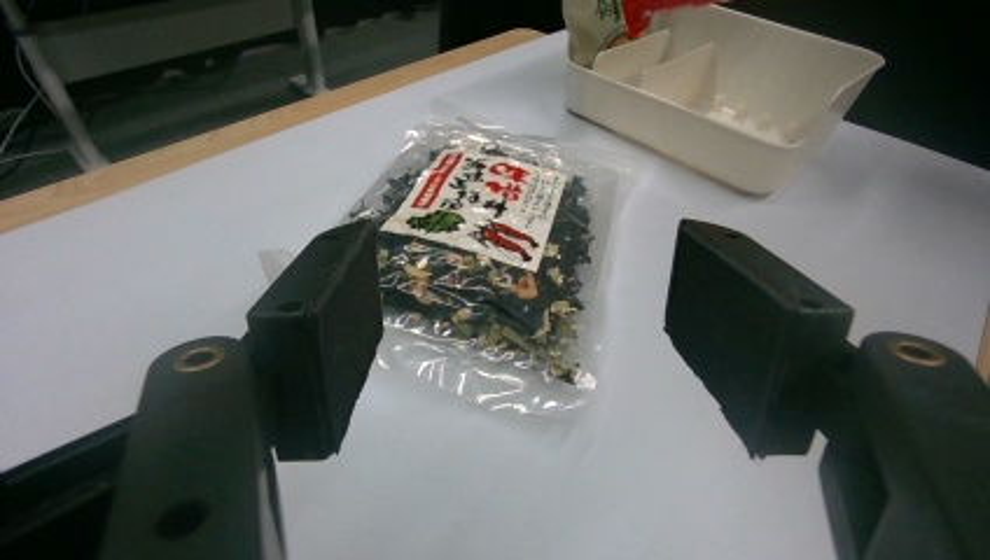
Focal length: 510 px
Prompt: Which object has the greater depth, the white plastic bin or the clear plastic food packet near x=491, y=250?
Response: The white plastic bin.

